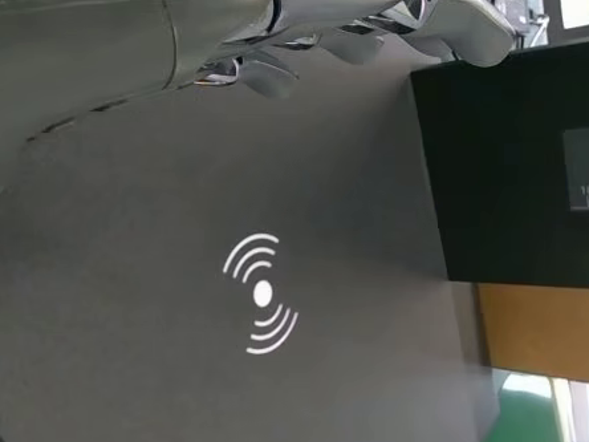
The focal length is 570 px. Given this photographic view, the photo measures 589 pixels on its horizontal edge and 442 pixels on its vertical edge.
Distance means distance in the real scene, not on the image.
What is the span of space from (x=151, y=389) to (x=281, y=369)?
6.6cm

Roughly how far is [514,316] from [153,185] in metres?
0.350

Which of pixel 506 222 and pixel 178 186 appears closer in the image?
pixel 178 186

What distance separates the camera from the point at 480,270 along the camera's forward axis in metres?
0.366

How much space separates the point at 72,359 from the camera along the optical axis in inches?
6.57

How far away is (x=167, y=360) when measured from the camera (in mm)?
193

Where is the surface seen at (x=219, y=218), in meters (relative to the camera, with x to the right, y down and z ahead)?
(-0.027, -0.001, 0.215)

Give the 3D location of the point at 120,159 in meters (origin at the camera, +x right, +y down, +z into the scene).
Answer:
(-0.052, -0.019, 0.182)

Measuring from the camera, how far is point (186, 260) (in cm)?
20.1

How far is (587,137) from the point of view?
0.294 m

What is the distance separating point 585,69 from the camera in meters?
0.284

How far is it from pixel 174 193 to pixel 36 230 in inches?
1.90

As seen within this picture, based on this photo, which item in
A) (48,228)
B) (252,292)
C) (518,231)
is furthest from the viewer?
(518,231)

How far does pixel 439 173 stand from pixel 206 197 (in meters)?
0.197

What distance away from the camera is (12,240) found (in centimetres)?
15.6

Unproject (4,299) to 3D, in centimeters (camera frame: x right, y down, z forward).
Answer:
(-7.2, 2.0, 15.3)

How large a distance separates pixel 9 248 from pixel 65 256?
1.5 cm

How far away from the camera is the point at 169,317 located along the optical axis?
0.195 m

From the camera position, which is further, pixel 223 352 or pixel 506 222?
pixel 506 222

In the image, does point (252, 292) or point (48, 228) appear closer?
point (48, 228)

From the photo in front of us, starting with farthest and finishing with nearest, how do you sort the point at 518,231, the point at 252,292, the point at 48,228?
the point at 518,231
the point at 252,292
the point at 48,228

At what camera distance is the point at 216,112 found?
0.709 feet
